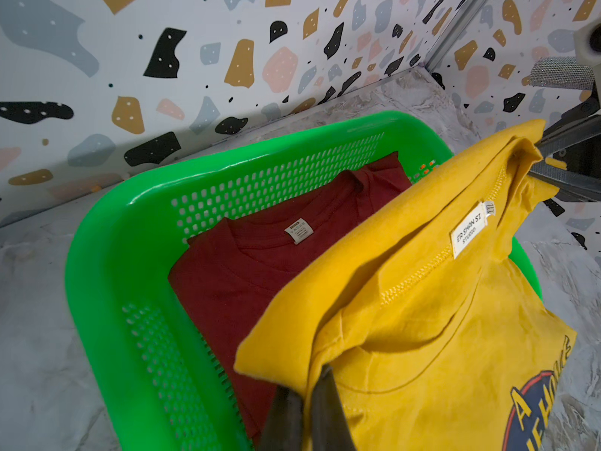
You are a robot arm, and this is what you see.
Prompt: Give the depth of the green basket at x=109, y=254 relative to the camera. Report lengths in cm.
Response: That's 14.9 cm.

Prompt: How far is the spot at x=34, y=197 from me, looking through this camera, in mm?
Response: I'd say 229 mm.

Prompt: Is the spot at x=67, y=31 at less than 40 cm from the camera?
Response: Yes.

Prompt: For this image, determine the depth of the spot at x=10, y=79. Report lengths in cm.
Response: Looks like 16.3 cm.

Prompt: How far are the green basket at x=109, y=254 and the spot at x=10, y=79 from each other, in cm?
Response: My estimate is 12.1 cm.

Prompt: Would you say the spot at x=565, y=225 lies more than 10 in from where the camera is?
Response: Yes.

